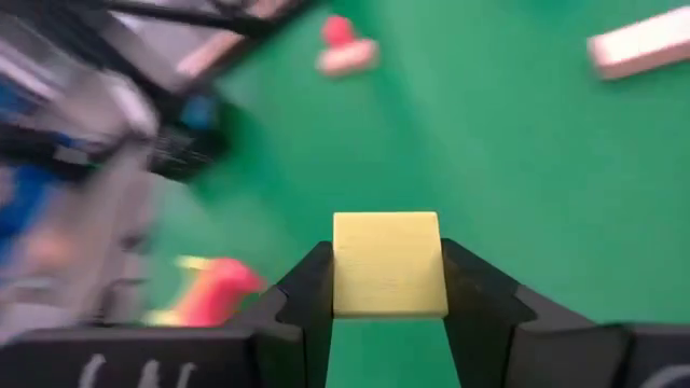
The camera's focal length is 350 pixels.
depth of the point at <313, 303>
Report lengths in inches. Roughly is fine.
3 inches.
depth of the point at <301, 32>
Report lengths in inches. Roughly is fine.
20 inches.
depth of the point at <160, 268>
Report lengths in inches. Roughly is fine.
15 inches.
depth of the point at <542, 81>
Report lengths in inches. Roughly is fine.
10 inches.
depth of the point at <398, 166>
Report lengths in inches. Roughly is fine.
11 inches.
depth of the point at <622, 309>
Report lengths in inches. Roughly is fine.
6 inches.
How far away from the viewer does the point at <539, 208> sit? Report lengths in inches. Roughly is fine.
8 inches.
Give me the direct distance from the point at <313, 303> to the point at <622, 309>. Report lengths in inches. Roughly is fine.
6 inches.
